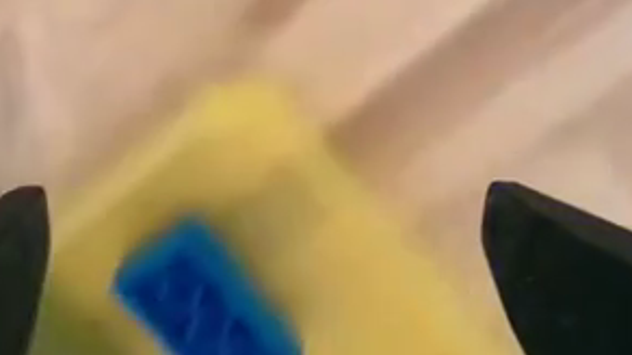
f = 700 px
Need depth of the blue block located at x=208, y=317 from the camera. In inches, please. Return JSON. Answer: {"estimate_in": 9.3}
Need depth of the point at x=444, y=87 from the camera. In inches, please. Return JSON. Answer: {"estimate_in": 9.2}
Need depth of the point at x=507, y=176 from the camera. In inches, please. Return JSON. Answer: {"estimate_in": 9.8}
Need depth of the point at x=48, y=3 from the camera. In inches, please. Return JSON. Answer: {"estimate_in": 8.3}
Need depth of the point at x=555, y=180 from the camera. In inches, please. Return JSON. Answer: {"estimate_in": 9.9}
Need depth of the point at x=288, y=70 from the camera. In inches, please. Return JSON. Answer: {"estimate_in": 8.9}
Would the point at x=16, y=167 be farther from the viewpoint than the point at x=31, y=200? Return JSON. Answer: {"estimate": true}
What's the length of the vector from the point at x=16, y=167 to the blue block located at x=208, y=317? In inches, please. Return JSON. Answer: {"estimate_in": 3.3}
